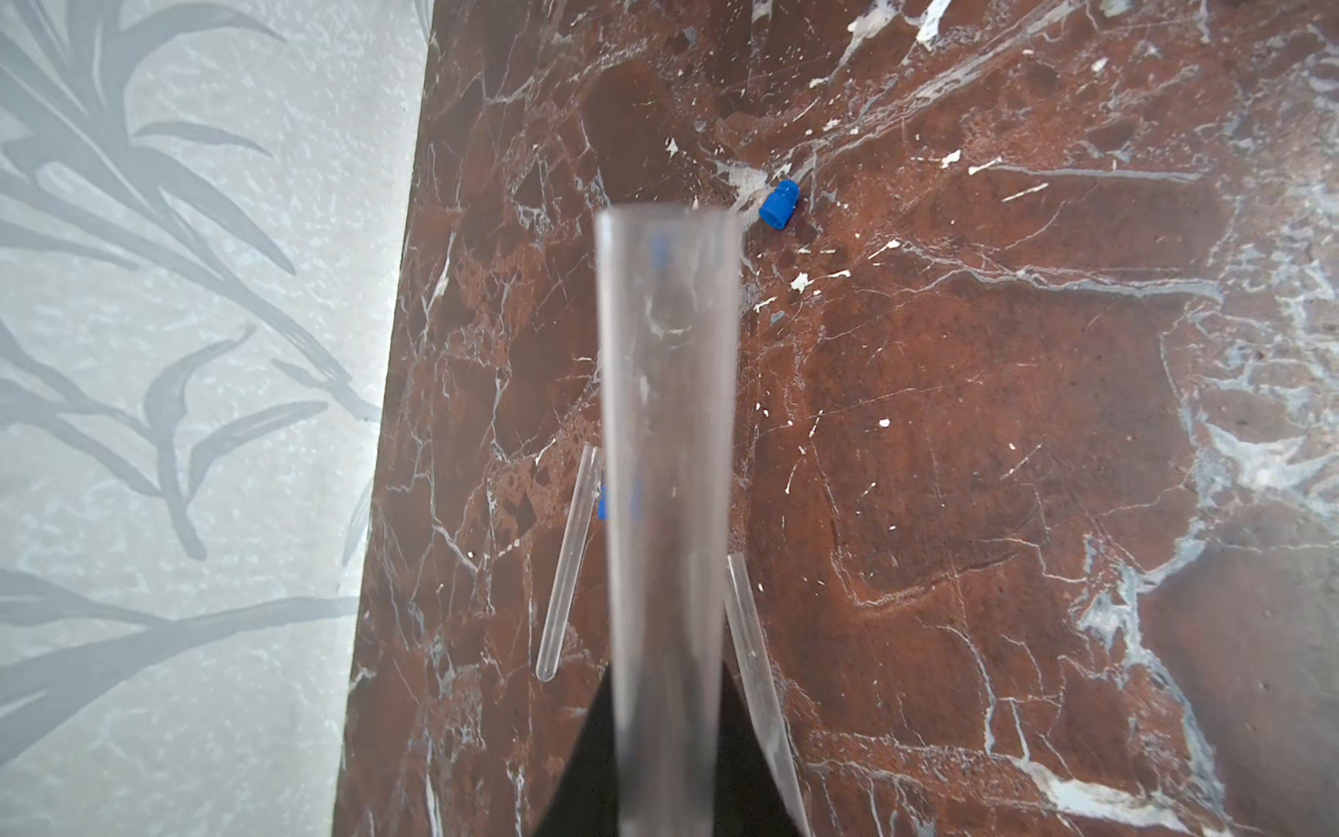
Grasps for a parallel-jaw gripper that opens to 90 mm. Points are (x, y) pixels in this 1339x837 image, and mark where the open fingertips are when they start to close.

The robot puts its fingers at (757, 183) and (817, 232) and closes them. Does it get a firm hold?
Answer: Yes

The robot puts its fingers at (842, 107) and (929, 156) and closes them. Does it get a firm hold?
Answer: No

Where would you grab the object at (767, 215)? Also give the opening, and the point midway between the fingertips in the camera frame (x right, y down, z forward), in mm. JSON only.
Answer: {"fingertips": [[762, 193], [809, 222]], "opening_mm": 37, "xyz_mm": [65, -107, 259]}

